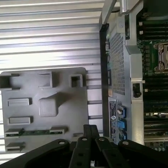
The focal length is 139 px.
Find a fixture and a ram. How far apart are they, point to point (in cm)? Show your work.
Fixture: at (62, 88), depth ≈ 35.2 cm
Ram: at (35, 132), depth ≈ 34.9 cm
Offset in the image plane ≈ 13.0 cm
Depth offset = 35.2 − 34.9 = 0.3 cm
Total distance = √(offset in the image plane² + depth offset²) = √(13.0² + 0.3²) = 13.0 cm
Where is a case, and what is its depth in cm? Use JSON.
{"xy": [118, 52], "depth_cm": 24.3}
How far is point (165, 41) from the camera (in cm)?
33.7
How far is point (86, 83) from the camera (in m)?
0.360
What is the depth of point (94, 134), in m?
0.123
